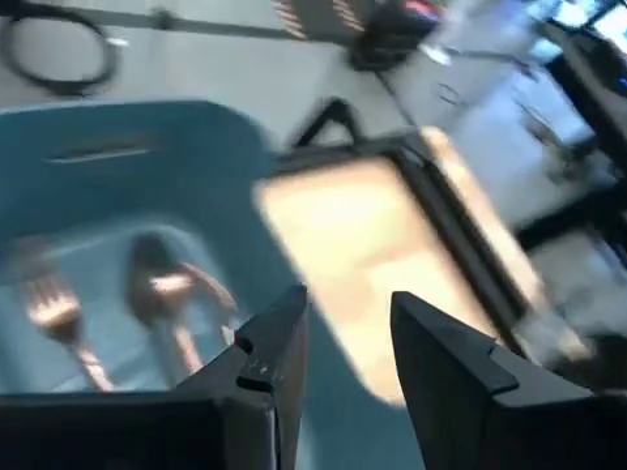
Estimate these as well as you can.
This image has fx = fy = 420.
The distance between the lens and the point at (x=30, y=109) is 0.189 meters.
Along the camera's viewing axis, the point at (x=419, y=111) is 2.533 meters out.
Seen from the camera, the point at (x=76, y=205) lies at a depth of 0.266 meters.
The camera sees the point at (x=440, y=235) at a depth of 0.544 meters.
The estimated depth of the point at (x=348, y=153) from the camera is 0.496 meters.
